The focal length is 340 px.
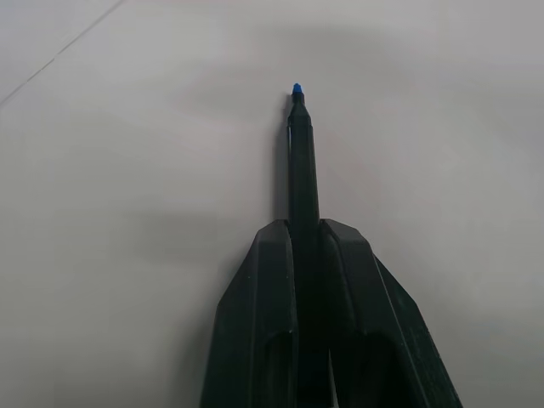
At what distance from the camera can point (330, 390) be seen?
0.071m

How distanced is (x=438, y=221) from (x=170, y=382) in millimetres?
87

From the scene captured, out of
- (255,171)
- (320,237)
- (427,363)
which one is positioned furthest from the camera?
(255,171)

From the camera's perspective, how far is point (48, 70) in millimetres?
159

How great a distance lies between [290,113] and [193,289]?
6.6 cm

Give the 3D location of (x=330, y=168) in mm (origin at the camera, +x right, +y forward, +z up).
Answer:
(19, 110, 12)

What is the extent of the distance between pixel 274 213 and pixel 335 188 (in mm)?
21

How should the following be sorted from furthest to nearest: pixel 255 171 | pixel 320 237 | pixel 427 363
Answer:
1. pixel 255 171
2. pixel 320 237
3. pixel 427 363

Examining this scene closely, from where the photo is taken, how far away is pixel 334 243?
0.244 feet

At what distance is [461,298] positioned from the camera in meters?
0.091

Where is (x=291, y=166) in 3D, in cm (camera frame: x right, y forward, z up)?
(0.6, 10.6, 1.2)

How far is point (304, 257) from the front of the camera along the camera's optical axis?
3.43 inches

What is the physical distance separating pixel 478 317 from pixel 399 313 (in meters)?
0.042

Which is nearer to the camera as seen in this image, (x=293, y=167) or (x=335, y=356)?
(x=335, y=356)

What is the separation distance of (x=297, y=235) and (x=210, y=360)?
43 mm

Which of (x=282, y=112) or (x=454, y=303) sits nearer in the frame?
(x=454, y=303)

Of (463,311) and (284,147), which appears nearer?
(463,311)

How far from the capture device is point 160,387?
8.4 cm

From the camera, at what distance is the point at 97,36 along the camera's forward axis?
165mm

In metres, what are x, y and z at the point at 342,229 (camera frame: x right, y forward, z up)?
(0.017, 0.083, -0.006)

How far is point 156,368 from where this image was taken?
0.284ft

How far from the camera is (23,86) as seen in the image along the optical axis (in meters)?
0.156
